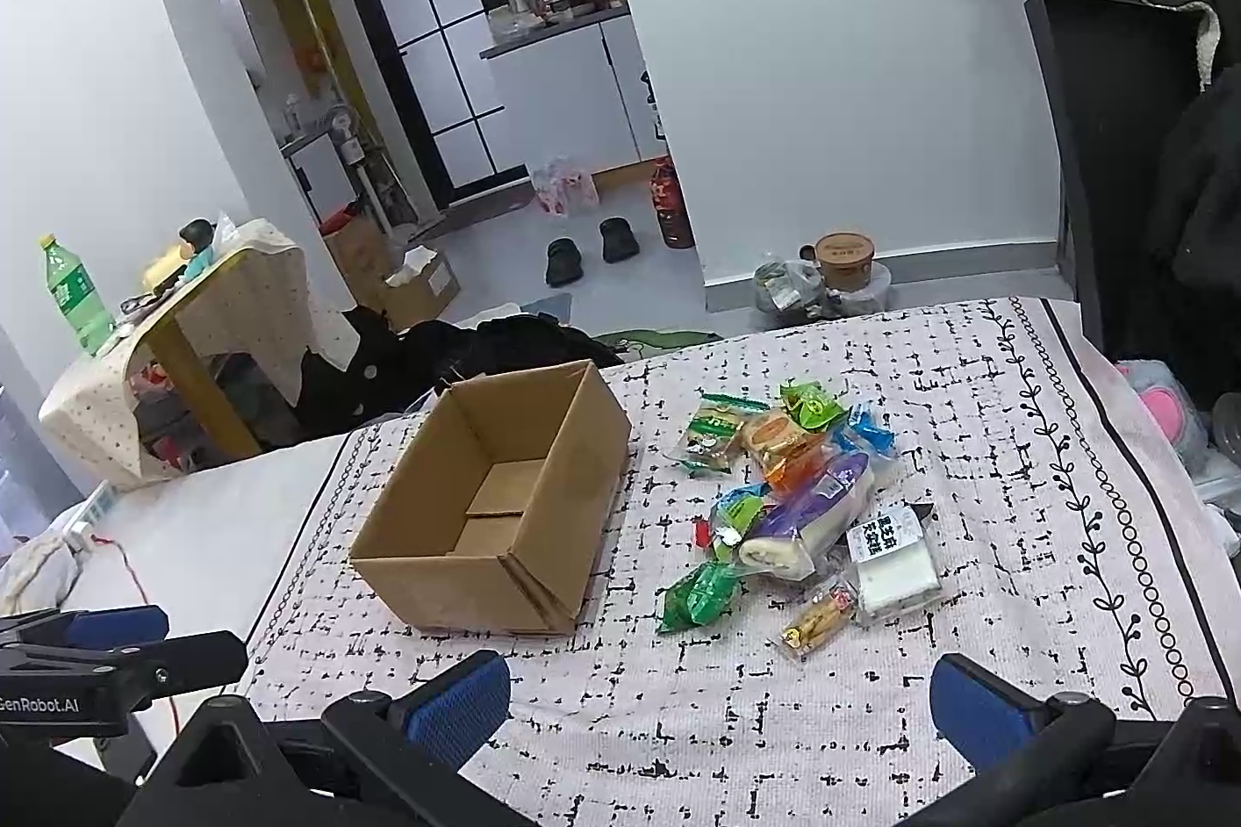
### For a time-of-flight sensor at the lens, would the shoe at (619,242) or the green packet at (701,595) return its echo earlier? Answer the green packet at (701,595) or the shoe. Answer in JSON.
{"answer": "the green packet"}

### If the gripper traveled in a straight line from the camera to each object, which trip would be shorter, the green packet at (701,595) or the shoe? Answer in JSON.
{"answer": "the green packet"}

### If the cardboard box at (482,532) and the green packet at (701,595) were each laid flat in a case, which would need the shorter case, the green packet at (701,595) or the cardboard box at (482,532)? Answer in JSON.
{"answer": "the green packet"}

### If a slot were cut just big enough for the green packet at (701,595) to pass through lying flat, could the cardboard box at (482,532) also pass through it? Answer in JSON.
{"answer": "no"}

